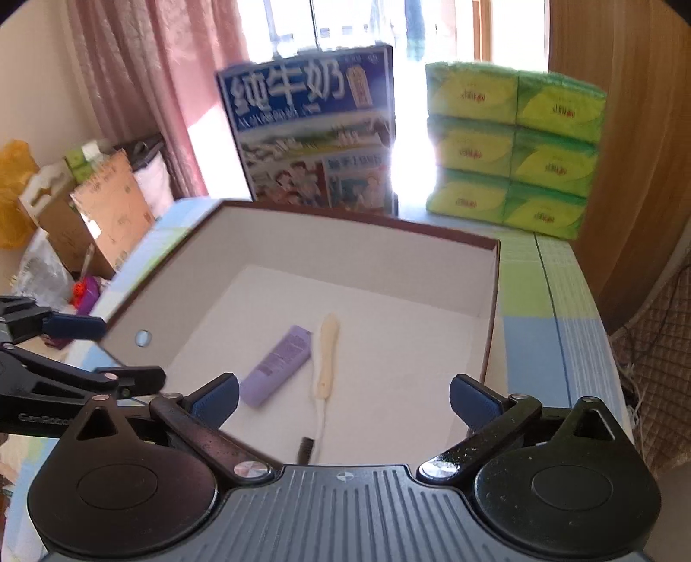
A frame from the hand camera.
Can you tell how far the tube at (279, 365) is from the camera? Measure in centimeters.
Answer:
32.7
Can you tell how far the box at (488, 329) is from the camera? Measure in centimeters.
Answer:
22.6
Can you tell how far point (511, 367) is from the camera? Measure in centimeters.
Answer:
31.5
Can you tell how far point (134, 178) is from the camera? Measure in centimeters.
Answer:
110.5
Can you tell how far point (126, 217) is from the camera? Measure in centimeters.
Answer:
107.2
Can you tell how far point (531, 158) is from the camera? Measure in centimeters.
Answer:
37.2
